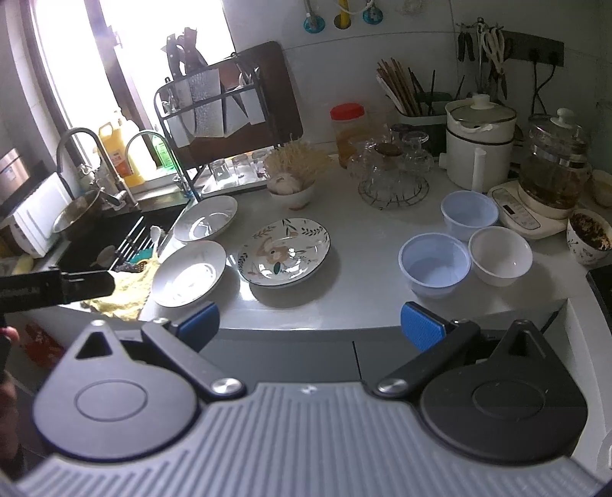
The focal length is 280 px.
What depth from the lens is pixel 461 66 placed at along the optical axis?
58.1 centimetres

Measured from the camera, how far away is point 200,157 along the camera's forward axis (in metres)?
0.797

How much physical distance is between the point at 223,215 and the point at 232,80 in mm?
357

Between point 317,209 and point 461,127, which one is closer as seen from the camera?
point 461,127

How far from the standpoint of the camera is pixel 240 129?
70.0 cm

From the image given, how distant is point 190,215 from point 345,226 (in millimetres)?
431

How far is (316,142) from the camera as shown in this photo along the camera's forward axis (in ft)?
2.709

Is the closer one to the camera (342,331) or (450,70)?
(342,331)

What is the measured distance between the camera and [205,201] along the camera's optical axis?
29.67 inches

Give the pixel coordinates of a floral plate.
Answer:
(284,251)

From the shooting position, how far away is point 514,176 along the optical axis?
557 mm

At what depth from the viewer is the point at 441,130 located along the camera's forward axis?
25.48 inches

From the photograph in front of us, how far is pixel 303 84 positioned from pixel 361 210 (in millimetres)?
402

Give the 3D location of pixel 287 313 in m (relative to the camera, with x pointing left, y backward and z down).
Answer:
(0.037, -0.456, 0.132)

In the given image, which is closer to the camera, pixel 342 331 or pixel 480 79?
pixel 342 331

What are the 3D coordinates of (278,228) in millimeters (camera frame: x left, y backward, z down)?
(68, -604, -14)

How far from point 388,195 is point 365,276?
0.719 feet

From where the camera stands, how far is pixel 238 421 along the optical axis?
4.4cm

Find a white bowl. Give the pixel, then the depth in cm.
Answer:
[500,255], 43.0 cm
